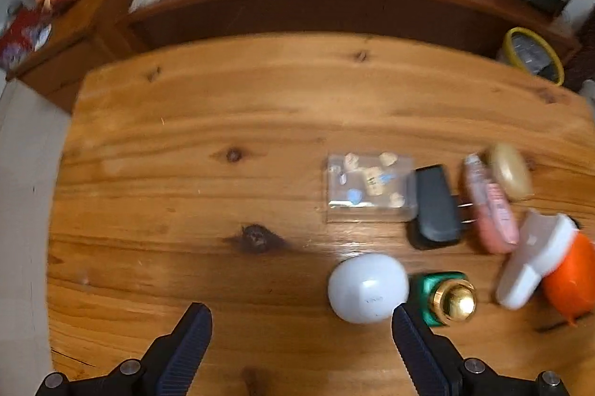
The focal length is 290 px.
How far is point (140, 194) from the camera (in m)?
0.217
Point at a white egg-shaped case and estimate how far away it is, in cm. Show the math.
Location: (367, 288)
Opposite edges: (368, 253), (368, 323)
Size in pixels = 323 − 253 = 70 px
Physical size ≈ 4.6 cm
Depth = focal length × physical size ÷ size in pixels = 290 × 4.6 ÷ 70 = 19.1 cm
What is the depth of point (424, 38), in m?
0.802
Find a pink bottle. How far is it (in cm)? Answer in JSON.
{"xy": [491, 206], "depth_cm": 17.4}
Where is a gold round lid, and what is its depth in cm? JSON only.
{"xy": [458, 303], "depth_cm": 15.0}
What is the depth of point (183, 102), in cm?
22.7
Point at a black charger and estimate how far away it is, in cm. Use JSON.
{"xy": [435, 208], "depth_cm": 18.3}
